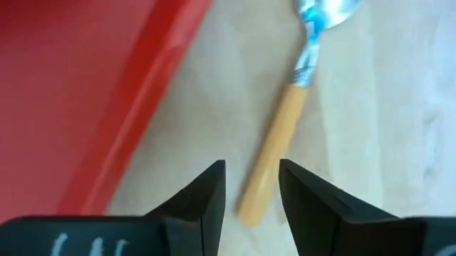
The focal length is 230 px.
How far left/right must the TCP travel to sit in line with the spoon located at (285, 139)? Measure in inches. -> Right 0.9 in
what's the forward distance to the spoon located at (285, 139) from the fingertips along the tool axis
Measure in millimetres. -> 33 mm
